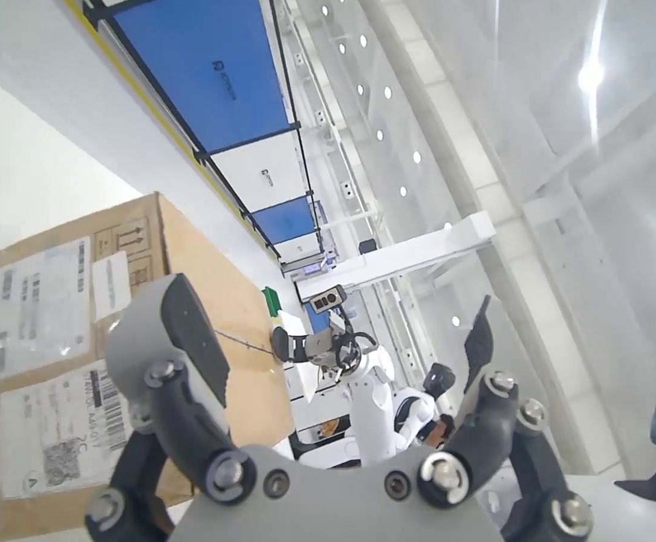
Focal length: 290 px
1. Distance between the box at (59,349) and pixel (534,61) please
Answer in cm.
Estimated: 522.2 centimetres.
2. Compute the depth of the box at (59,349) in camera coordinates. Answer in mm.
The box at (59,349) sits about 205 millimetres away.
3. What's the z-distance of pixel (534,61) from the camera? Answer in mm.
The camera is 3535 millimetres from pixel (534,61).
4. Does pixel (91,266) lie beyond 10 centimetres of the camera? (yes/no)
yes
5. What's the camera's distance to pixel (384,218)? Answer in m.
Roughly 6.948 metres.
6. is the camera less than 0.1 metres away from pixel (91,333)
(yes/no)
no
